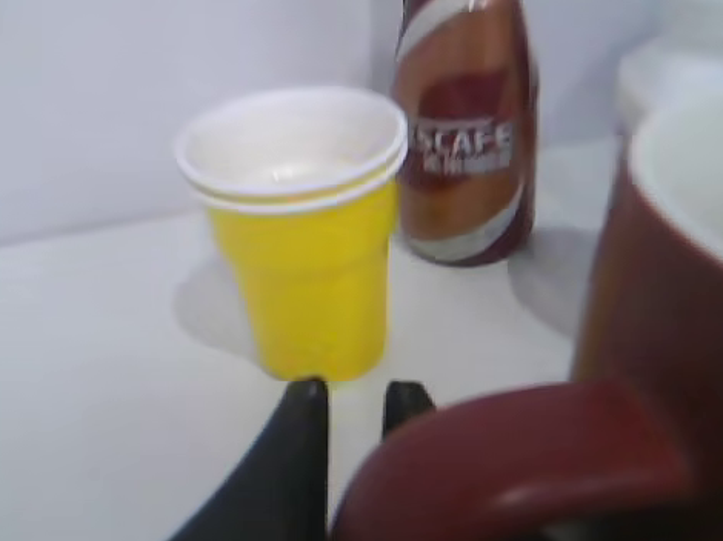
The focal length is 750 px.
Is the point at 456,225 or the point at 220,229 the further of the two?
the point at 456,225

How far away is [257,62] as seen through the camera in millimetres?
335

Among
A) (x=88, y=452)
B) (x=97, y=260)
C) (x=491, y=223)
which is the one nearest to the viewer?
(x=88, y=452)

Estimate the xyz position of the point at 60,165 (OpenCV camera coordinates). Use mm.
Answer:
(-137, -48, 339)

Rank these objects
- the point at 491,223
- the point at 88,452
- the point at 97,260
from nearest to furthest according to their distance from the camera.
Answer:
the point at 88,452, the point at 491,223, the point at 97,260

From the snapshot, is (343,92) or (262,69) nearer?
(343,92)

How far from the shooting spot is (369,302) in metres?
0.25

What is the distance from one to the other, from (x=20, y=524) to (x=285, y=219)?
0.389 feet

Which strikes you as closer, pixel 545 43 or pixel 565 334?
pixel 565 334

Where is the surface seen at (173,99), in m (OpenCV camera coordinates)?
(-0.085, -0.077, 0.334)

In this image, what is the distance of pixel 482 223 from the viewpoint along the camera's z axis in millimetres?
293

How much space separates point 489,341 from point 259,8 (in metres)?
0.17

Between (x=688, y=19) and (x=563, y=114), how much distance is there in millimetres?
185

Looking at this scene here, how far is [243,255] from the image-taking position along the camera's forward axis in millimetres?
224

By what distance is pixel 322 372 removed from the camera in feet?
0.83

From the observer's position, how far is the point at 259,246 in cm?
21.7

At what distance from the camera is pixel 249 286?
236 millimetres

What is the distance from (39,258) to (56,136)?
5.6cm

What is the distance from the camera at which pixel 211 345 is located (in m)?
0.28

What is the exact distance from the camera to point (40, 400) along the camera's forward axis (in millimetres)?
265

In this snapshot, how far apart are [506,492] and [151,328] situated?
0.801 ft

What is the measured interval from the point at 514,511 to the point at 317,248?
6.13 inches

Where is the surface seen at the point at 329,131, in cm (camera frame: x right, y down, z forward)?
(-1.1, -4.8, 25.8)
